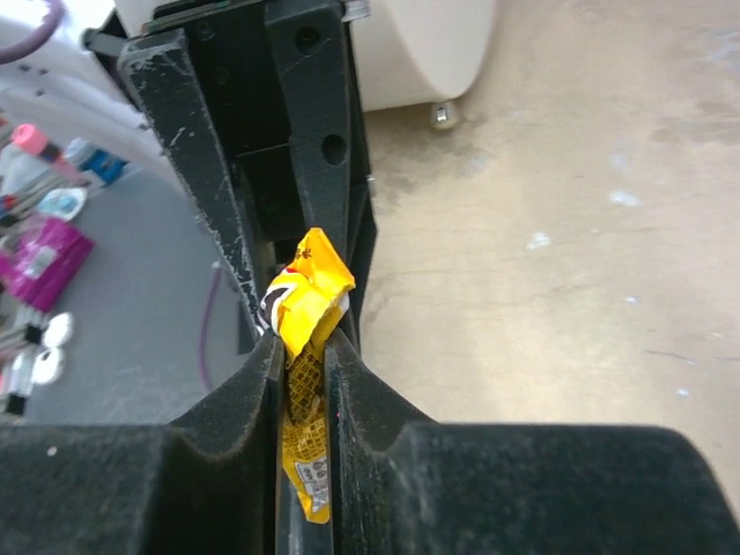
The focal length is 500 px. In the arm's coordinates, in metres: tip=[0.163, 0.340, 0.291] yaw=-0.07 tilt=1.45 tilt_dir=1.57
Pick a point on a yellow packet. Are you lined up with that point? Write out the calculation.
Yellow packet: pixel (306, 300)
Where the gripper would land, going straight down: (512, 477)
Offset right in the picture ~ 0.014 m (measured parallel to the ground, though from here the point appears left of the landing spot)
Offset up in the picture ~ -0.002 m
Picture right, in the arm's axes = (cos(yaw), sin(yaw)) = (cos(-0.07), sin(-0.07)) = (0.998, -0.070)
Picture up, in the arm's axes = (-sin(yaw), cos(yaw)) = (0.070, 0.998)
Move = offset right * picture right + offset up * picture up = 0.014 * (0.998, -0.070) + (-0.002) * (0.070, 0.998) = (0.014, -0.003) m
New position = tip + move = (0.163, 0.340) + (0.014, -0.003) = (0.177, 0.337) m
Distance to move = sqrt(0.014**2 + (-0.003)**2) = 0.014 m
Lined up (within 0.02 m)? 0.014 < 0.02, so yes
